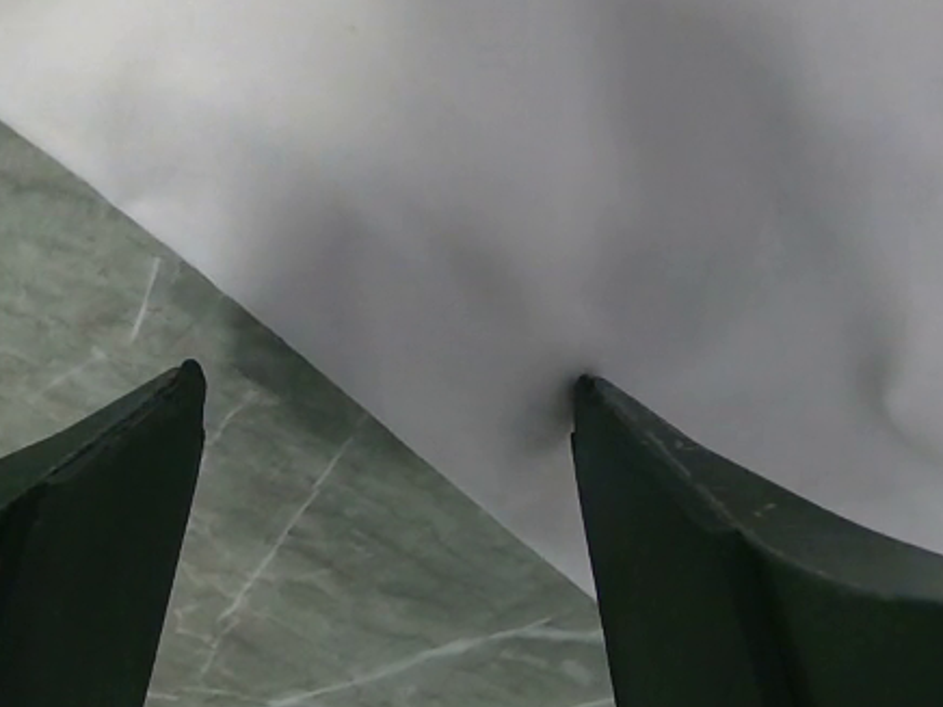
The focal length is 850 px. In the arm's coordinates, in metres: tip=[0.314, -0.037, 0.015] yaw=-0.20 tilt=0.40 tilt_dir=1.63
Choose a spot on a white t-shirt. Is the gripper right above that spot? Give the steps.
White t-shirt: pixel (691, 85)
Spot straight below the gripper: (391, 375)
Offset right in the picture: about 0.045 m
Offset up in the picture: about 0.055 m
Picture right, in the arm's axes = (cos(yaw), sin(yaw)) = (cos(-0.20), sin(-0.20)) = (0.980, -0.199)
Picture up, in the arm's axes = (-sin(yaw), cos(yaw)) = (0.199, 0.980)
Move = offset right * picture right + offset up * picture up = 0.045 * (0.980, -0.199) + 0.055 * (0.199, 0.980) = (0.055, 0.045) m
New position = tip + move = (0.314, -0.037) + (0.055, 0.045) = (0.369, 0.008) m
Length of the move = sqrt(0.055^2 + 0.045^2) = 0.071 m
Lined up (within 0.02 m)? 0.071 >= 0.02, so no
